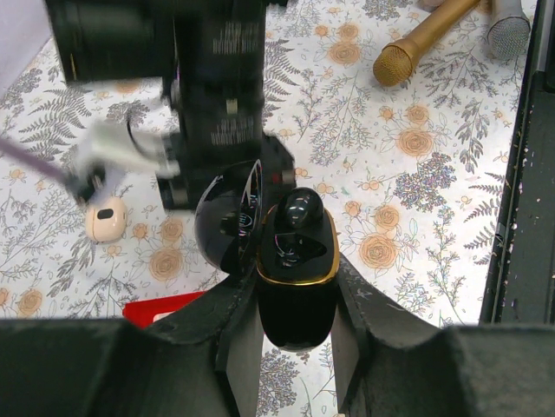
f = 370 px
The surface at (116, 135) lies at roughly 0.26 m from the camera.
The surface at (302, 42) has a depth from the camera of 0.54 m.
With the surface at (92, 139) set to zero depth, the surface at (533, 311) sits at 0.10 m.
